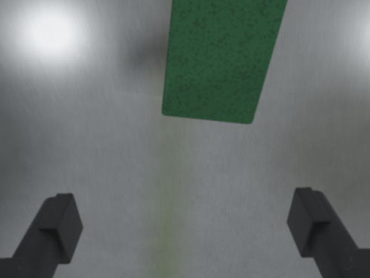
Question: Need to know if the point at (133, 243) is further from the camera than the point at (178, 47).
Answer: Yes

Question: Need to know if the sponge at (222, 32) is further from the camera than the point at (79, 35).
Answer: No

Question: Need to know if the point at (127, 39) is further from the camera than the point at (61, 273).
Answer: No

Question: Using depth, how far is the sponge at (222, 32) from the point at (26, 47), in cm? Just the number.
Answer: 15.0

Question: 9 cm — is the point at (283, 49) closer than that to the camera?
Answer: No

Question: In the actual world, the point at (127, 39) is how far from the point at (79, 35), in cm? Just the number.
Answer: 3.6

